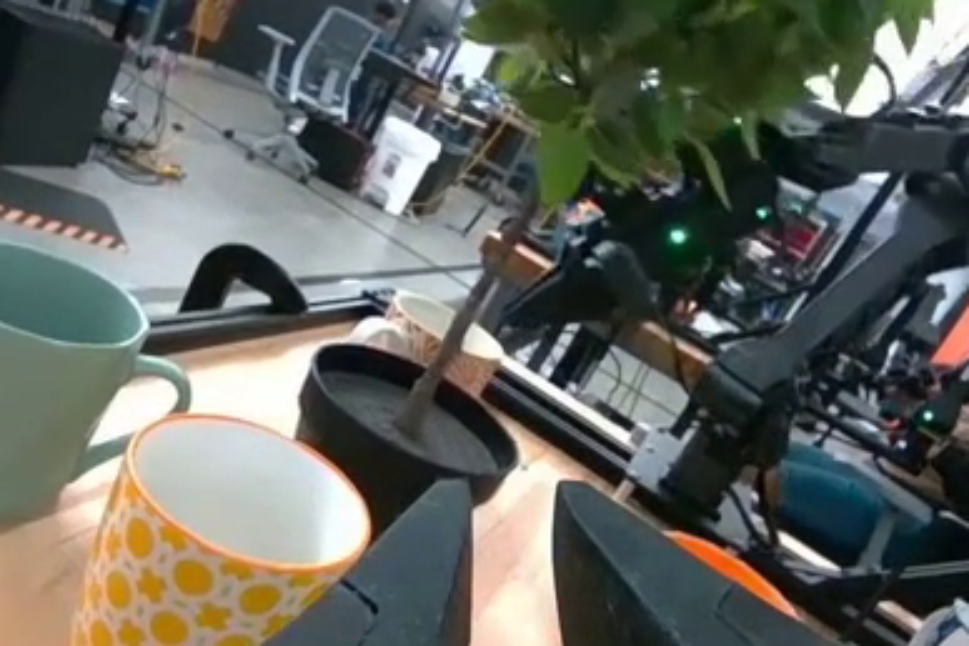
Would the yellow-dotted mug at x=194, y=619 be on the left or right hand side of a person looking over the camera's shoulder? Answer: left
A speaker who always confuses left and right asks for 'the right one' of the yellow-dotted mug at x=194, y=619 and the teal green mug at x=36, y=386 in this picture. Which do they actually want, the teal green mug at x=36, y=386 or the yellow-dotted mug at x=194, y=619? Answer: the teal green mug
